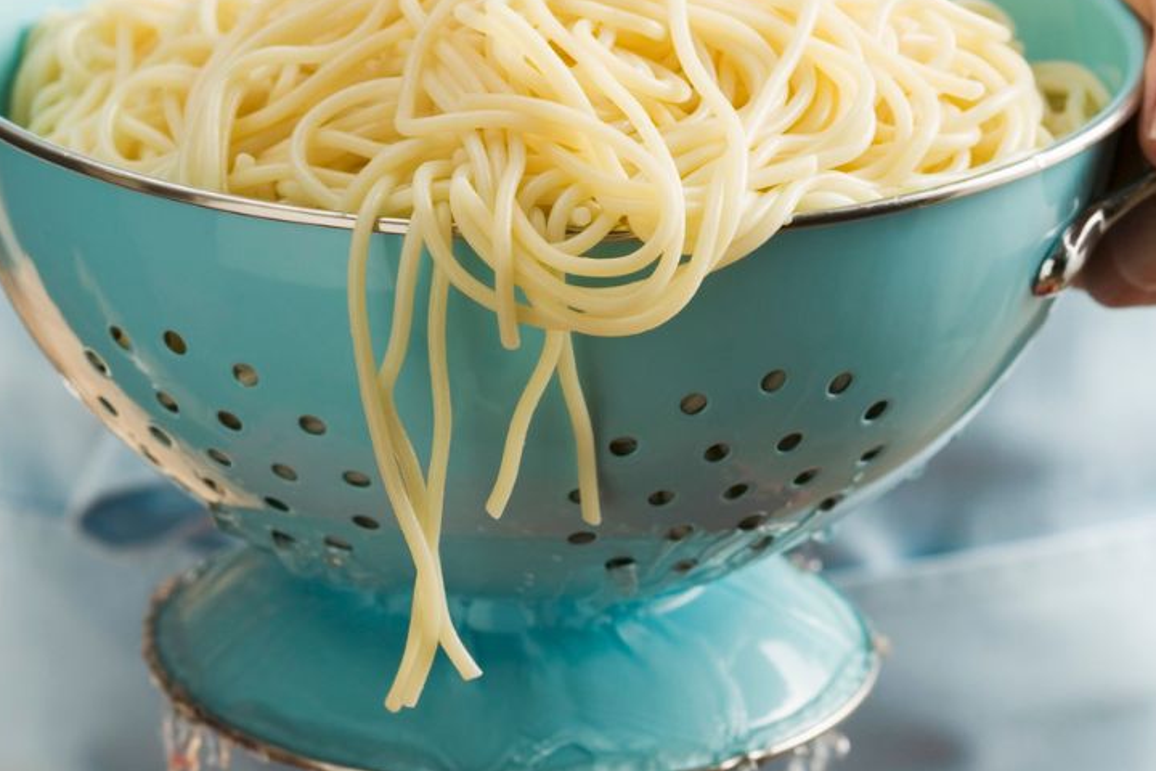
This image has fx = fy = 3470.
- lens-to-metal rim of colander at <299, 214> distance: 0.63 metres
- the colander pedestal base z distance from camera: 0.70 metres
